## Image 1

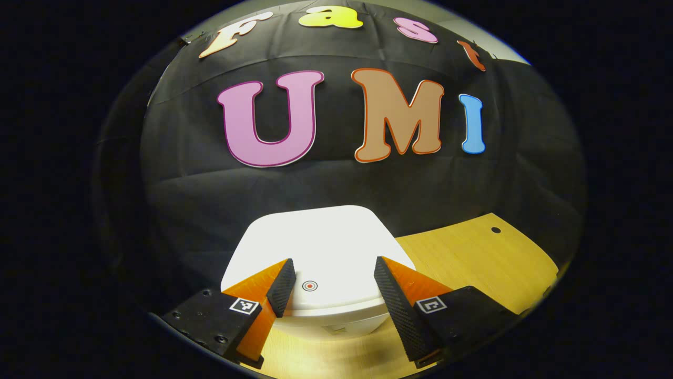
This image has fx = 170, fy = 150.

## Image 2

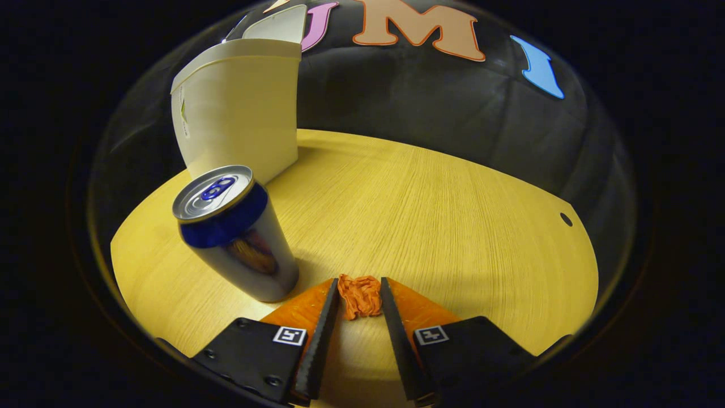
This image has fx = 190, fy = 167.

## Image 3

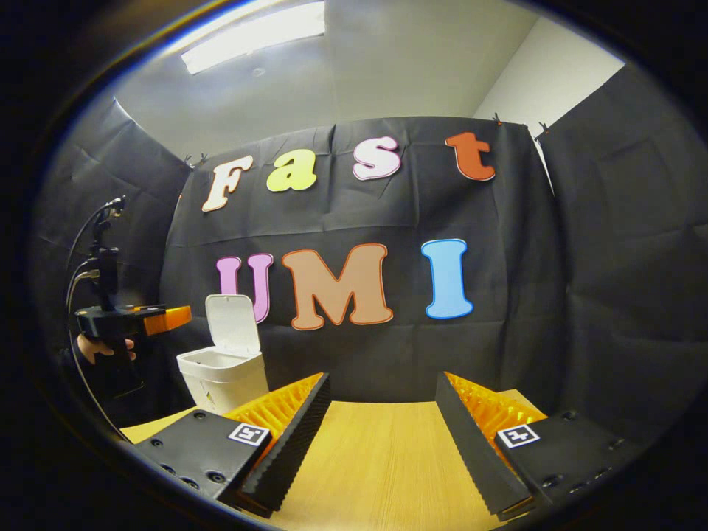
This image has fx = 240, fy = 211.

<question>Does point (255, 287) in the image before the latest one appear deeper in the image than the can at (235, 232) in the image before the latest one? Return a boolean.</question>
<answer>True</answer>
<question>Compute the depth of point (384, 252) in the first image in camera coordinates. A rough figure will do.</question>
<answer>0.17 m.</answer>
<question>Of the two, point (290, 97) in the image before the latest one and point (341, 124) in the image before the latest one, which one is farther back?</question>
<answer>Point (341, 124) in the image before the latest one.</answer>
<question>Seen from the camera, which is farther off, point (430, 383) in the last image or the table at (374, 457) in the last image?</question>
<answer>Point (430, 383) in the last image.</answer>
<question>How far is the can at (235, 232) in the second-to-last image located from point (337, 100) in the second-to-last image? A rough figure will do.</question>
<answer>0.55 m.</answer>
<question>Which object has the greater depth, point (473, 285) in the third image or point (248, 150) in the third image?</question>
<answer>Point (248, 150) in the third image.</answer>
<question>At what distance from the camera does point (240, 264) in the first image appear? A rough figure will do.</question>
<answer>0.15 m.</answer>
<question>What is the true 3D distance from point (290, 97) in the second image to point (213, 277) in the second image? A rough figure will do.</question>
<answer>0.31 m.</answer>
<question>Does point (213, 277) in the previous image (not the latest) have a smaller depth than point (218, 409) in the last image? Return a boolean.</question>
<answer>True</answer>
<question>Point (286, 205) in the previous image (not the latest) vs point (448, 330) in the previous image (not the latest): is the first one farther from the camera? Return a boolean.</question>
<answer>True</answer>
